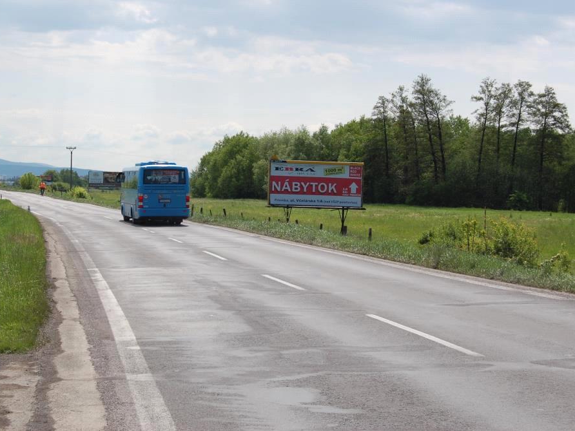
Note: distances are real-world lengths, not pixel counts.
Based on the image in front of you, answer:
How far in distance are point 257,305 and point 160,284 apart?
343 centimetres

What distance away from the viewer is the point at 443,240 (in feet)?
99.1

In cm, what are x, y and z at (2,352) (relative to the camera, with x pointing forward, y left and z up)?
(811, 313, -150)

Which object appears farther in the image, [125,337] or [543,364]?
[125,337]

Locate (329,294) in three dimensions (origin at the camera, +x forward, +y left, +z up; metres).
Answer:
(13.40, -0.76, -1.44)

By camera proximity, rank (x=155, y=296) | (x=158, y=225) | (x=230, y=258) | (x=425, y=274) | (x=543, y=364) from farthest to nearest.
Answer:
(x=158, y=225), (x=230, y=258), (x=425, y=274), (x=155, y=296), (x=543, y=364)

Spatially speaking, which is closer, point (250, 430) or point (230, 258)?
point (250, 430)

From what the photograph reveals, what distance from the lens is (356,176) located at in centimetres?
3730

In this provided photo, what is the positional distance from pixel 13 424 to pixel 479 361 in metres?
4.74

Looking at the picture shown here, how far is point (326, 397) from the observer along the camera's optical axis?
646cm

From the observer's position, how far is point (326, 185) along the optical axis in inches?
1454

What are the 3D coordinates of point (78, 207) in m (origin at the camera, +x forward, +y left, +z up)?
(68.19, 19.27, 0.77)

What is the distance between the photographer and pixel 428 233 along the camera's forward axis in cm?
3367

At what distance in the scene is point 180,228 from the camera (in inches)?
1402

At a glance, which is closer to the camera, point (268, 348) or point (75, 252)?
point (268, 348)

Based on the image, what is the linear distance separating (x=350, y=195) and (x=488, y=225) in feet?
34.0

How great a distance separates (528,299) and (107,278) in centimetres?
853

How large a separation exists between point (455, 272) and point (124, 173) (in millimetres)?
29016

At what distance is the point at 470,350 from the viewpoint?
8469mm

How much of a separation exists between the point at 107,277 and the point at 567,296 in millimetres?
9367

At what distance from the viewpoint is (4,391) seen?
6.49 meters

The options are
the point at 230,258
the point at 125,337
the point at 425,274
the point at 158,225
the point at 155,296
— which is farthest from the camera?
the point at 158,225

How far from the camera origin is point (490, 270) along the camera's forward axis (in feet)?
56.2
